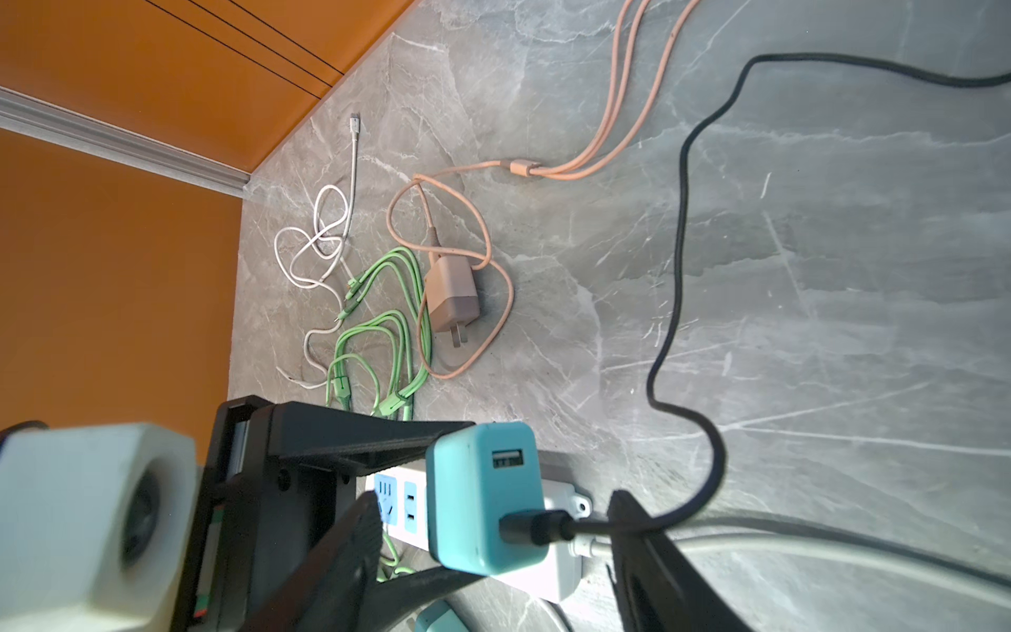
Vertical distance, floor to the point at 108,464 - 203 millimetres
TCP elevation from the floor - 133 millimetres
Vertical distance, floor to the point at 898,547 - 0 millimetres
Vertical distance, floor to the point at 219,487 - 168 millimetres
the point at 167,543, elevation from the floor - 191 millimetres
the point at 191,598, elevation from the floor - 175 millimetres
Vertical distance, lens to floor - 212 millimetres
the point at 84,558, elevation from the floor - 205 millimetres
